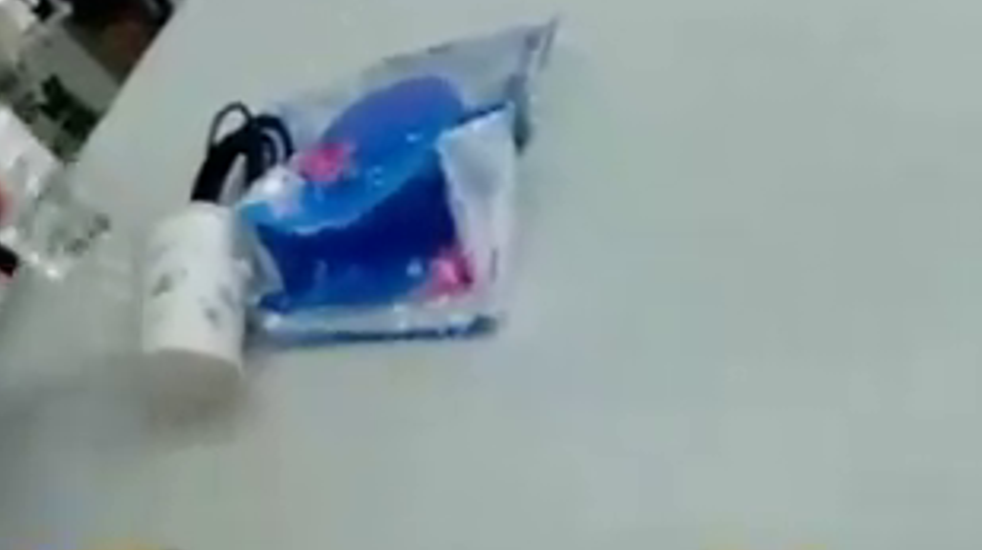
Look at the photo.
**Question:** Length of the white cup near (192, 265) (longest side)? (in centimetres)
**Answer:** About 10.1 cm.

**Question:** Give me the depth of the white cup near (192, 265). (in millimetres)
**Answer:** I'd estimate 307 mm.

